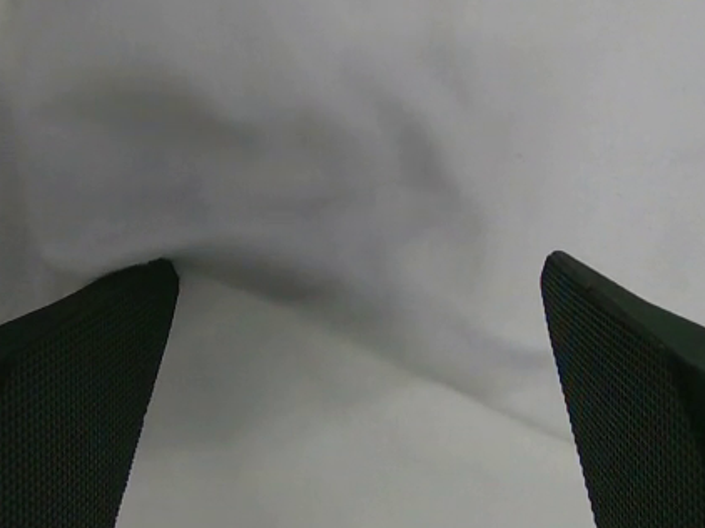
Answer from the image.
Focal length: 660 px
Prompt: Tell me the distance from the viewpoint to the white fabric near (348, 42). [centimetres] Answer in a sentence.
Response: The white fabric lies at roughly 15.5 cm from the camera.

